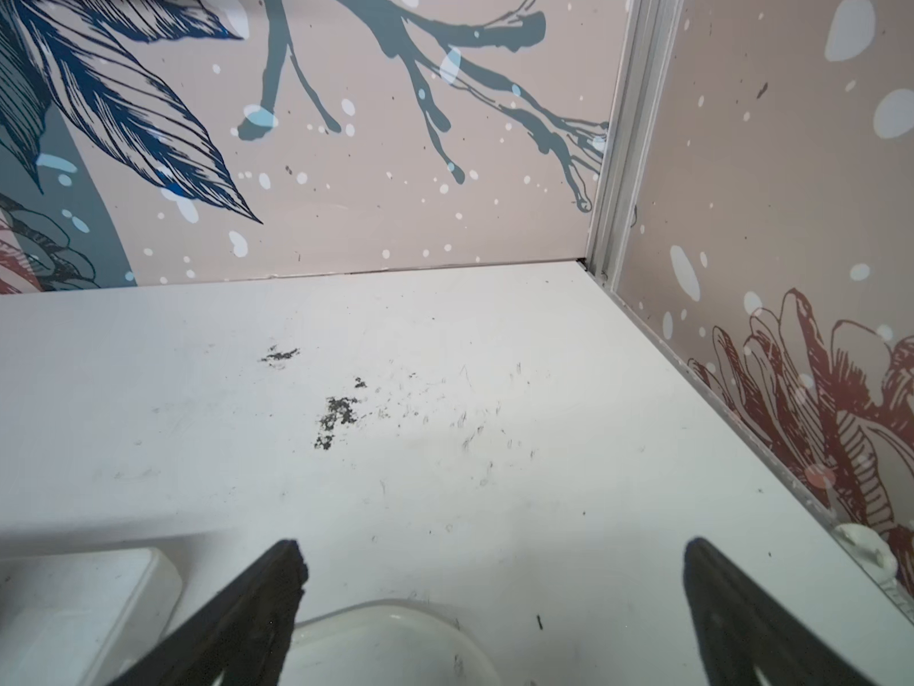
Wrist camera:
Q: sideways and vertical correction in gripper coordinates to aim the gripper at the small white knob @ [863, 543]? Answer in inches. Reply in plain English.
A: It's 9.3 in to the right and 5.2 in down.
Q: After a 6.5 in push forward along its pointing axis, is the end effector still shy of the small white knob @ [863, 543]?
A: nope
